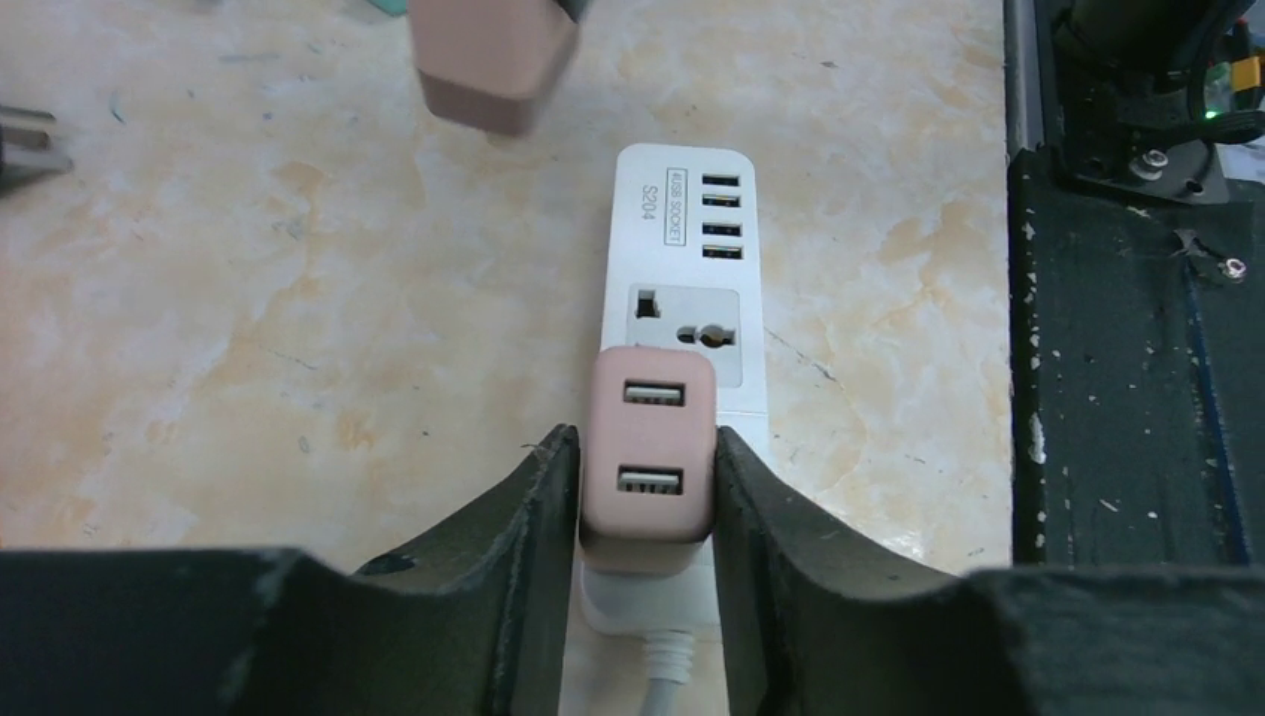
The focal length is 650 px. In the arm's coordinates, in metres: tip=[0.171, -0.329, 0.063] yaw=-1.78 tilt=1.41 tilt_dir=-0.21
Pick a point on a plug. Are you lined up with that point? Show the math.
Plug: pixel (648, 510)
Going straight down, the gripper lands at: (643, 441)
Gap right in the image ≈ 0.001 m
Gap up in the image ≈ -0.023 m
Image right, in the arm's axes = (cos(yaw), sin(yaw)) = (cos(-1.78), sin(-1.78)) = (-0.208, -0.978)
Image up, in the arm's axes = (-sin(yaw), cos(yaw)) = (0.978, -0.208)
Move = gap right × image right + gap up × image up = 0.001 × (-0.208, -0.978) + (-0.023) × (0.978, -0.208) = (-0.023, 0.004) m
Goal = tip + move = (0.171, -0.329) + (-0.023, 0.004) = (0.148, -0.325) m
Length of the move = √((-0.023)² + 0.004²) = 0.023 m
Lined up (within 0.02 m)? 0.023 ≥ 0.02, so no
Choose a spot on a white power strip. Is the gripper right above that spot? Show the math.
White power strip: pixel (682, 264)
Going straight down, the gripper lands at: (643, 441)
Gap right in the image ≈ 0.013 m
Gap up in the image ≈ 0.067 m
Image right, in the arm's axes = (cos(yaw), sin(yaw)) = (cos(-1.78), sin(-1.78)) = (-0.208, -0.978)
Image up, in the arm's axes = (-sin(yaw), cos(yaw)) = (0.978, -0.208)
Move = gap right × image right + gap up × image up = 0.013 × (-0.208, -0.978) + 0.067 × (0.978, -0.208) = (0.063, -0.027) m
Goal = tip + move = (0.171, -0.329) + (0.063, -0.027) = (0.234, -0.356) m
Length of the move = √(0.063² + (-0.027)²) = 0.069 m
Lined up (within 0.02 m)? 0.069 ≥ 0.02, so no
